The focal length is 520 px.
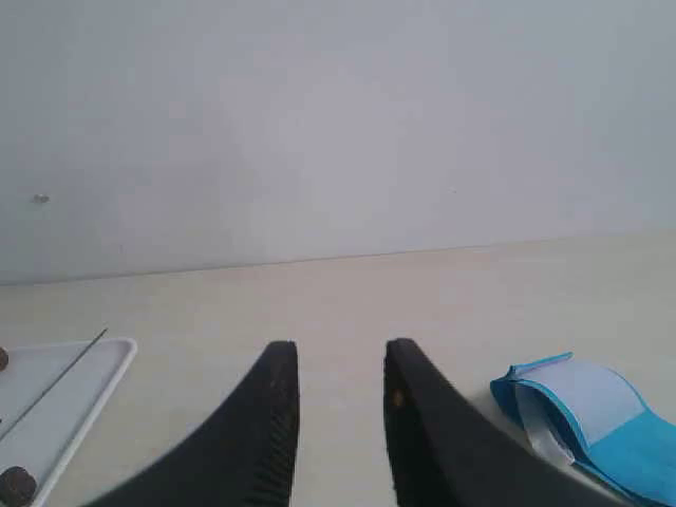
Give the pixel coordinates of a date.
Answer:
(16, 485)

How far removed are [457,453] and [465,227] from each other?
2.084 ft

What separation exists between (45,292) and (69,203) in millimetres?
125

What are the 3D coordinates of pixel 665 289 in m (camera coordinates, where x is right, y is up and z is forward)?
(0.353, -0.061, 0.563)

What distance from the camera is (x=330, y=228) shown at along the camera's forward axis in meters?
0.693

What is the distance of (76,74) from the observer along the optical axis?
0.615 metres

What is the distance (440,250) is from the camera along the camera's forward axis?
2.324 ft

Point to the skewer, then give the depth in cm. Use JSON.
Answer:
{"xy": [43, 393], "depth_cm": 49.2}

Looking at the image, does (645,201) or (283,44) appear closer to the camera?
(283,44)

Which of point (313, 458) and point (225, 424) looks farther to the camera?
point (313, 458)

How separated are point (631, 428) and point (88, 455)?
0.411 metres

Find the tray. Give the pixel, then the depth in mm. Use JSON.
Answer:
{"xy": [74, 406], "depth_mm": 470}

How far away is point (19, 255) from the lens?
0.721 m

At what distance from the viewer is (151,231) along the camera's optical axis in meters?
0.701

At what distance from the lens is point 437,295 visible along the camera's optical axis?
59.9 cm

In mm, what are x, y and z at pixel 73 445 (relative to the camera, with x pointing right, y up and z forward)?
(-208, -168, 417)

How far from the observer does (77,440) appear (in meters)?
0.424

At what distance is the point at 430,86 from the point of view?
0.610 m

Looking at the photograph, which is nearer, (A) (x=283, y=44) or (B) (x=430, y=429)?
(B) (x=430, y=429)

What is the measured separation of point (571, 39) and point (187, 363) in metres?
0.540
